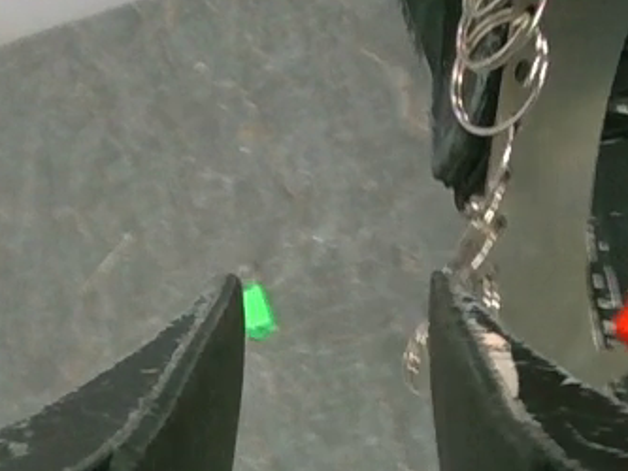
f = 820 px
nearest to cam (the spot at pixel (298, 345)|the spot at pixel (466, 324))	The spot at pixel (466, 324).
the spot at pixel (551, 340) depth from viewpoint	17.2 cm.
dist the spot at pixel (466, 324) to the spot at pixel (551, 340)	6.3 cm.
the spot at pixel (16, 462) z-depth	7.3 cm.
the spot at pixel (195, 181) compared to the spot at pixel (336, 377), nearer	The spot at pixel (336, 377).
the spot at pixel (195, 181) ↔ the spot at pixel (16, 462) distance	66.3 cm.
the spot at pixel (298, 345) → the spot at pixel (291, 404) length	4.4 cm.
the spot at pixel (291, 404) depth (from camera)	56.6 cm.
